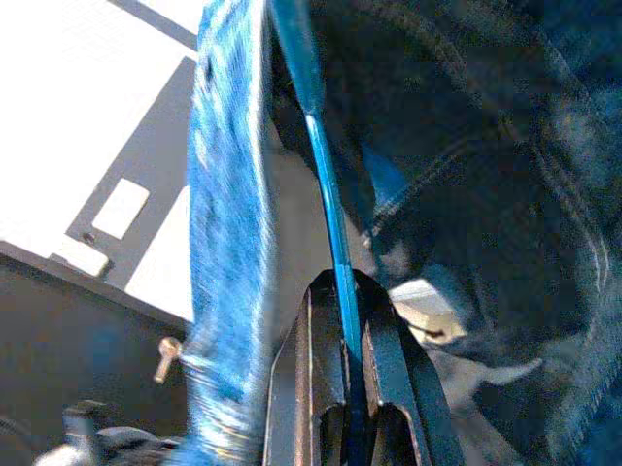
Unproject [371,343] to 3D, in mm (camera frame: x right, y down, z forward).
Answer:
(11, 22, 74)

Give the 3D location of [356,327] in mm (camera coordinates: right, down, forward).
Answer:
(9, 20, 79)

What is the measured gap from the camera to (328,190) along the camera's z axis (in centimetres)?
9.0

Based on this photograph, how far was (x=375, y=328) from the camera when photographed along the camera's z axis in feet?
0.256

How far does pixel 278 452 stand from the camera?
62 mm

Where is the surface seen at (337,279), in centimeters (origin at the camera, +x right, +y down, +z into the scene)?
(0.6, 1.1, 8.5)

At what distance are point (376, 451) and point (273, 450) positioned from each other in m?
0.018

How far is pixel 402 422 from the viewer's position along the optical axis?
0.064 metres

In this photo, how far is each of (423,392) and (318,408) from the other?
1.9 cm

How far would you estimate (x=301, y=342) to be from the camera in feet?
0.250

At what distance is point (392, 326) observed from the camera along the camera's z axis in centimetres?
7.9

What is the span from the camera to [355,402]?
2.73 inches

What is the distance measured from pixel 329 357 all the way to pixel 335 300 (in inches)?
0.58

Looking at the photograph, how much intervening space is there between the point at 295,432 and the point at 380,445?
0.015 meters

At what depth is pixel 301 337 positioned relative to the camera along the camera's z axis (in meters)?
0.077

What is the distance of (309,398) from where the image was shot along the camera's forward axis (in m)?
0.066
